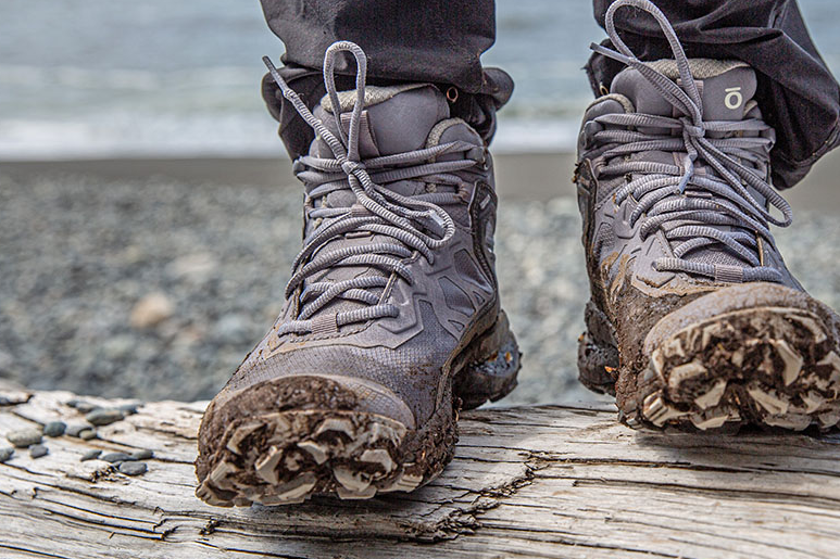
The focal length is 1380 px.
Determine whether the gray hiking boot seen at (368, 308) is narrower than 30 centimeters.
Yes
